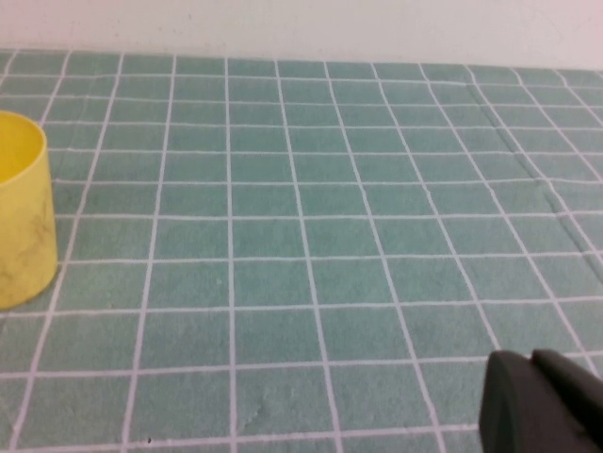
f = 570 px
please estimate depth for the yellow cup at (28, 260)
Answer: 29.5 cm.
